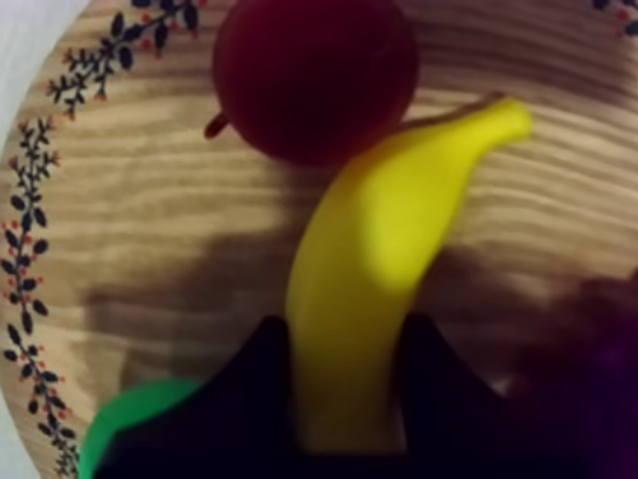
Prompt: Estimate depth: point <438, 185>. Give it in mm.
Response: 118 mm.

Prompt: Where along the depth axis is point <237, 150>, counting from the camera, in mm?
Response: Somewhere near 142 mm.

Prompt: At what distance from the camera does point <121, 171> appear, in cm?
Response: The camera is 14.6 cm from point <121, 171>.

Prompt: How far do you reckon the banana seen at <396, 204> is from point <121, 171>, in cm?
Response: Approximately 8.7 cm.

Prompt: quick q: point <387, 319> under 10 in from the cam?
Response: Yes.

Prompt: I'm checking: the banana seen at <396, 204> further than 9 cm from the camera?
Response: Yes.

